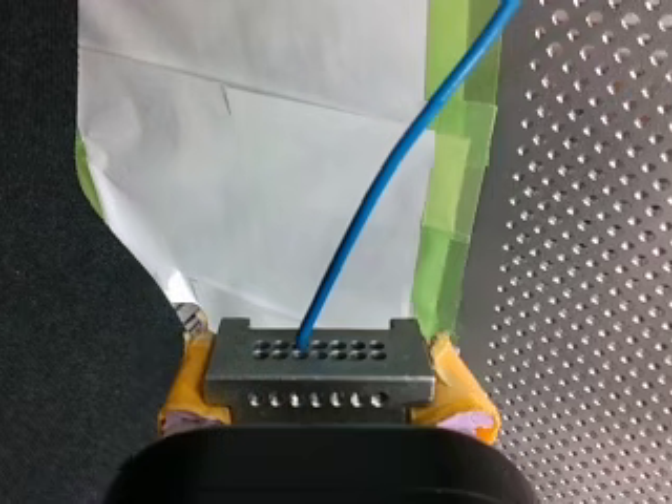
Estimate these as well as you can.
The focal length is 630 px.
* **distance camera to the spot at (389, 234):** 54 centimetres.
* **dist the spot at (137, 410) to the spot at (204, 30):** 41 centimetres.
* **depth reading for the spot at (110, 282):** 69 centimetres.
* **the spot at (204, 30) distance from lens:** 52 centimetres.
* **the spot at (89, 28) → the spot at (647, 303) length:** 53 centimetres.
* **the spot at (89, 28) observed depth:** 58 centimetres.
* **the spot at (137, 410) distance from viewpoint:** 69 centimetres.
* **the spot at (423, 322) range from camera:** 57 centimetres.
